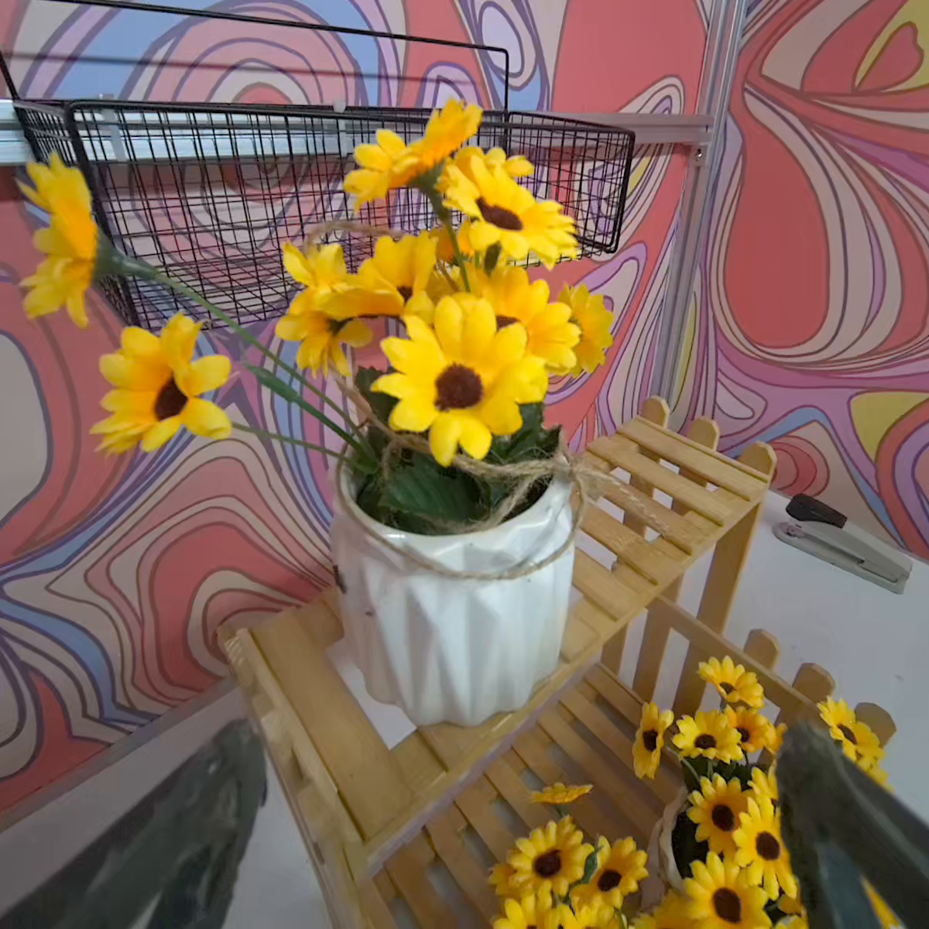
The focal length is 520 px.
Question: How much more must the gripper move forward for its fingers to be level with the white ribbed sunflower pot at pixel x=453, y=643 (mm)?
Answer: Approx. 60 millimeters

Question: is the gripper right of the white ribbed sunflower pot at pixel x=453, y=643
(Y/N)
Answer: Y

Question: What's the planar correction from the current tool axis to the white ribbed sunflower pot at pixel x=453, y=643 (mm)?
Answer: Left 18 millimeters, down 36 millimeters

